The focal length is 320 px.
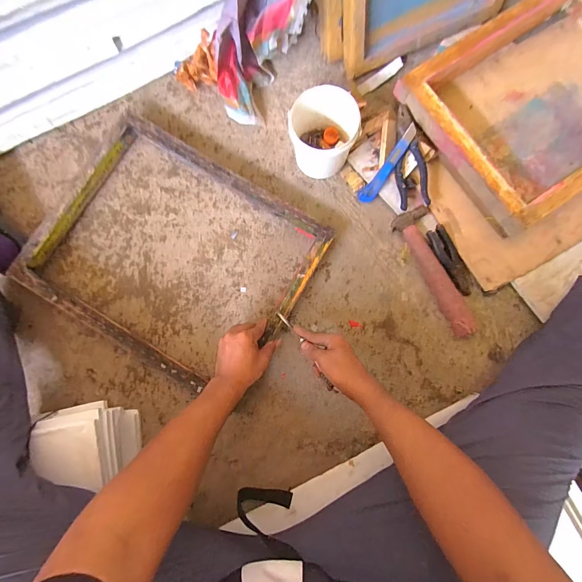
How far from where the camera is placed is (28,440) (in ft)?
1.556

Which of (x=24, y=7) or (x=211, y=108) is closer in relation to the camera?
(x=24, y=7)

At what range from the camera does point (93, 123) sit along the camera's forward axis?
2.179 feet

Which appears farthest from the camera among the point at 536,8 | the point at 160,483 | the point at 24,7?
the point at 536,8

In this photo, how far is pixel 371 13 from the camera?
60.4 centimetres

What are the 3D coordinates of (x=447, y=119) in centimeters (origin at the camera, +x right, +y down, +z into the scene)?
(28.3, -31.0, 57.3)

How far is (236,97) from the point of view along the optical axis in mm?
622

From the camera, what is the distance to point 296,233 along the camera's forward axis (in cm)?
65.0

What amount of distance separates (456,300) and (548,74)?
1.661 ft

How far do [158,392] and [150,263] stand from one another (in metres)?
0.253

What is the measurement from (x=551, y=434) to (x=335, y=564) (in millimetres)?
331

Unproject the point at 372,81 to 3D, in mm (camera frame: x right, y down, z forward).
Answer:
(174, -445, 671)

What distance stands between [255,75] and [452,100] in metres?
0.413

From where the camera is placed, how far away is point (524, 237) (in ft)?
2.016

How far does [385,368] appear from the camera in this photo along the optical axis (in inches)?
23.97

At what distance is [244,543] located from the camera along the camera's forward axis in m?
0.432

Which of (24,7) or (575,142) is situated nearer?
(24,7)

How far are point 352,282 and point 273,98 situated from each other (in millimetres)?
426

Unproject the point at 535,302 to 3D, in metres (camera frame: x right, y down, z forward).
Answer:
(0.465, 0.022, 0.601)

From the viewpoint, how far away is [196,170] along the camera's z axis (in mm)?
656

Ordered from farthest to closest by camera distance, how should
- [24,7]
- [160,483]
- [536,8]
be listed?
[536,8]
[24,7]
[160,483]

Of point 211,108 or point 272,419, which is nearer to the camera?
point 272,419

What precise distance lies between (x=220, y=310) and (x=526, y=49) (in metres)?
0.834
